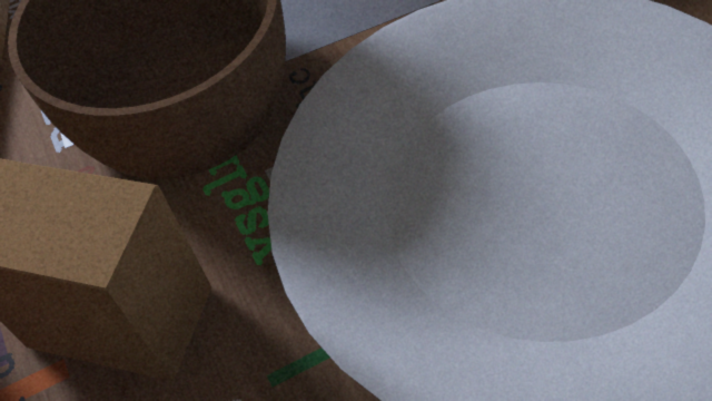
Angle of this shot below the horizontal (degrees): 55
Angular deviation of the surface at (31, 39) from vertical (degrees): 2
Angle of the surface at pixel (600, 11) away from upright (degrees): 71
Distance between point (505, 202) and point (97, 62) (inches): 9.4
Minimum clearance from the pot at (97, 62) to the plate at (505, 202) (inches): 0.6
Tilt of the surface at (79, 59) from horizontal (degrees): 74
